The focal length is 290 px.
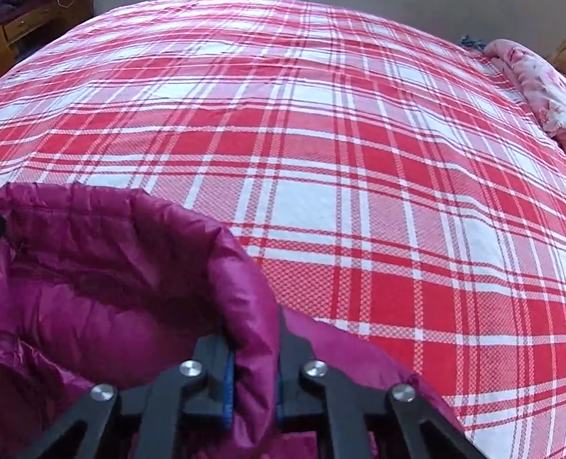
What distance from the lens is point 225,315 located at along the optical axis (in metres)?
0.093

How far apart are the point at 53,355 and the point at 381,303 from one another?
196mm

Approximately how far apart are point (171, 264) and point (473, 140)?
14.60 inches

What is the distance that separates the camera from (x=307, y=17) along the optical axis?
23.16 inches

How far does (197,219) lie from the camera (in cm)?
12.3

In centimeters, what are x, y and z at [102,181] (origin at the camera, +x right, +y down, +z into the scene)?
(-14.8, -4.2, 20.4)

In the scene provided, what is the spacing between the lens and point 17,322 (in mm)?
112

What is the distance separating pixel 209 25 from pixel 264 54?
230 mm

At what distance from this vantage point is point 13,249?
132 millimetres

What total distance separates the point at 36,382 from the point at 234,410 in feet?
0.410

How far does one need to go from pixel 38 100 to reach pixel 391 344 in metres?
0.541

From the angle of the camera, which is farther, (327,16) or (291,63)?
(327,16)

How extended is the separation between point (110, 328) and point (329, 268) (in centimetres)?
13.1

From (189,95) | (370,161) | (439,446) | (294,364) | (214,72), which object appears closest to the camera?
(439,446)

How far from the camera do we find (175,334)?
12.8 centimetres

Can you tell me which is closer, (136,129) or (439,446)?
(439,446)

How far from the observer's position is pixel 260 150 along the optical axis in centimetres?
23.4

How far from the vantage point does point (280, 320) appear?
0.102 m

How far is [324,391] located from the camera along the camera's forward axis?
68 millimetres

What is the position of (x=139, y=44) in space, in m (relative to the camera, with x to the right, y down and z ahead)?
(-0.252, -0.348, 0.405)

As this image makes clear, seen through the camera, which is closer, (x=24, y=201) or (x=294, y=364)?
(x=294, y=364)

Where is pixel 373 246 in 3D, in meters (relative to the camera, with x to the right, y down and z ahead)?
(0.062, 0.011, 0.188)

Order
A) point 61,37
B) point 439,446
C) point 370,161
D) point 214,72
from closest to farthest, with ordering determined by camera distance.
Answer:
point 439,446, point 370,161, point 214,72, point 61,37
